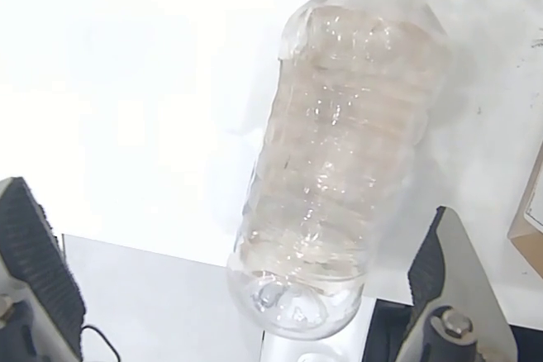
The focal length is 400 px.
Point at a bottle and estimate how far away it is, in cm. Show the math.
Position in the image: (341, 139)
Edges: (274, 94), (424, 130)
Span in pixels = sqrt((424 - 274)^2 + (130 - 94)^2) = 154 px
True span ≈ 6.2 cm
Depth = focal length * true span / span in pixels = 400 * 6.2 / 154 = 16.1 cm
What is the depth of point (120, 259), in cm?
104.6
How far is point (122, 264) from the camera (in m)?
1.049
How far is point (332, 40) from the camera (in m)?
0.140
